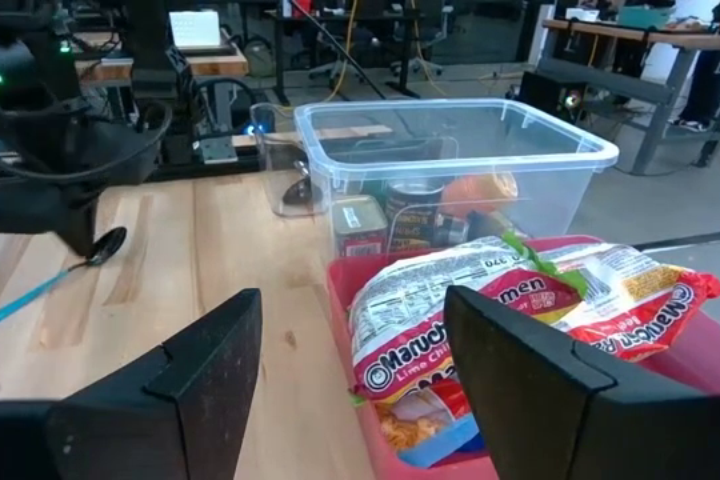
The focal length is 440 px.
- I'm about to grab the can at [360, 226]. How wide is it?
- 4.6 cm.
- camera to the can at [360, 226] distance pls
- 36.3 cm.
